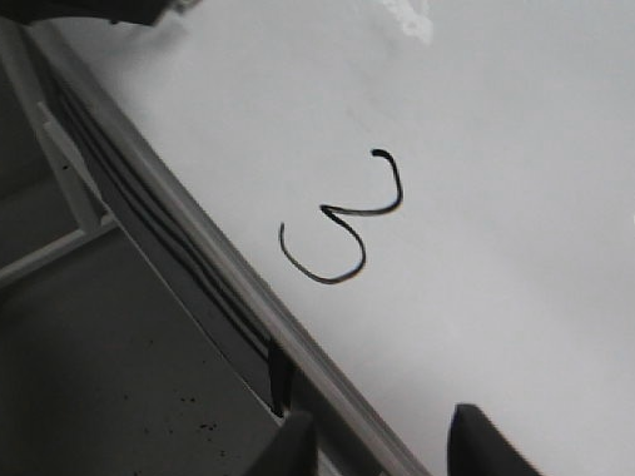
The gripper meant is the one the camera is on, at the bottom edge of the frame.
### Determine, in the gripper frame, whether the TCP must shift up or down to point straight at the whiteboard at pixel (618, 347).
Go down.

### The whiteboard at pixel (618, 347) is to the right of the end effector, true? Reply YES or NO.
YES

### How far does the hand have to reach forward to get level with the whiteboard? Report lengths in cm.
Close to 15.0 centimeters.

